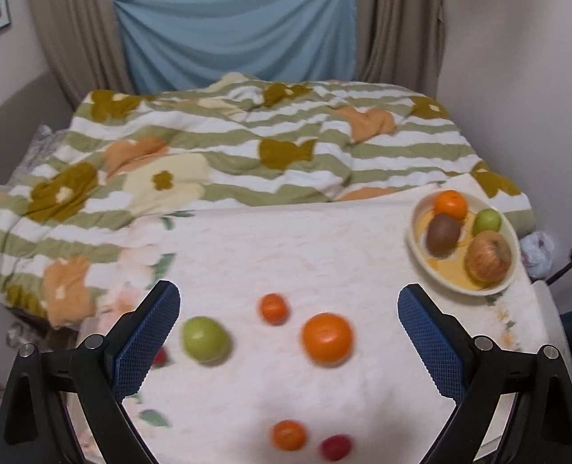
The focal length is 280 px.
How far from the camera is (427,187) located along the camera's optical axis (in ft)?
1.526

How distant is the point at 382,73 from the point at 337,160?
0.901 m

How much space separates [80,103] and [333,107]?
141.4cm

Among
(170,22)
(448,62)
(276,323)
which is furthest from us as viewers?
(170,22)

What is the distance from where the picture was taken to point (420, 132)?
866 millimetres

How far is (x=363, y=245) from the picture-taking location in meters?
0.391

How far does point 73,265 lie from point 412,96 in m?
1.451

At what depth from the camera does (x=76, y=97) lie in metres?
1.097

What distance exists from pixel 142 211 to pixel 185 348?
0.570 meters

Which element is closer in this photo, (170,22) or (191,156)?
(191,156)

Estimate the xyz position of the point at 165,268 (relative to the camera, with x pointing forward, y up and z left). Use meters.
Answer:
(0.382, -0.057, 0.178)

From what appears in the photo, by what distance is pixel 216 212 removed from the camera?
0.456m

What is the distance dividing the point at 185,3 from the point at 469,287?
63.97 inches

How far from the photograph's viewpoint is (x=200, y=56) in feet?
4.090

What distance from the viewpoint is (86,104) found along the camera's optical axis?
0.840m

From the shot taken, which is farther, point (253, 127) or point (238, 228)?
point (253, 127)

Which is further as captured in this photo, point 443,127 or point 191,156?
point 443,127

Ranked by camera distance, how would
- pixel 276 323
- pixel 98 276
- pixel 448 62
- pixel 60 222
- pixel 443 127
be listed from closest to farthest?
pixel 276 323 < pixel 98 276 < pixel 60 222 < pixel 443 127 < pixel 448 62

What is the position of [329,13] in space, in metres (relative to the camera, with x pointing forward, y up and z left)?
(1.105, 1.144, -0.230)

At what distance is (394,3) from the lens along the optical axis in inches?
35.38

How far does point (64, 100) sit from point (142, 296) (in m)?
1.542

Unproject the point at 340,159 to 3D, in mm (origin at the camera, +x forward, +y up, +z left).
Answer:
(740, 201, -153)

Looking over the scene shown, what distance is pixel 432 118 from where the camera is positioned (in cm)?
93.2
